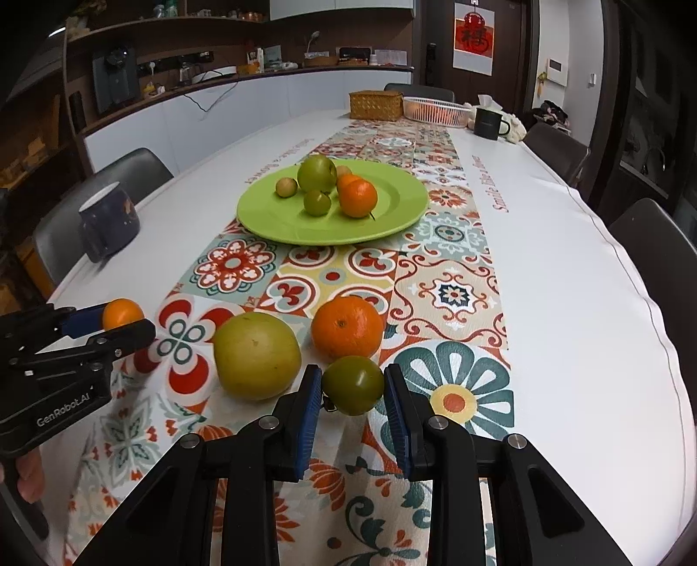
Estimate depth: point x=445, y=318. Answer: 18.8 centimeters
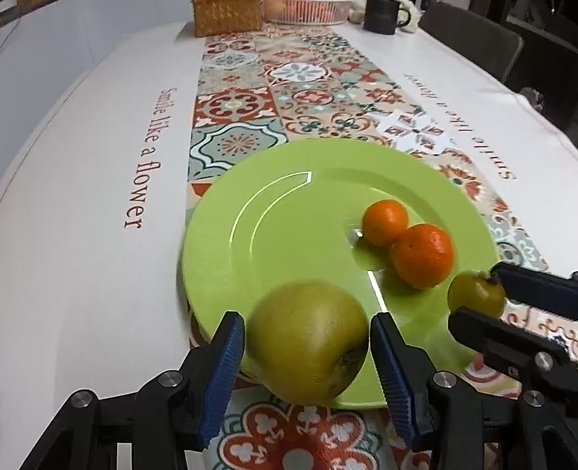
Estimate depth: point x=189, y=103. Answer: 37.0 centimeters
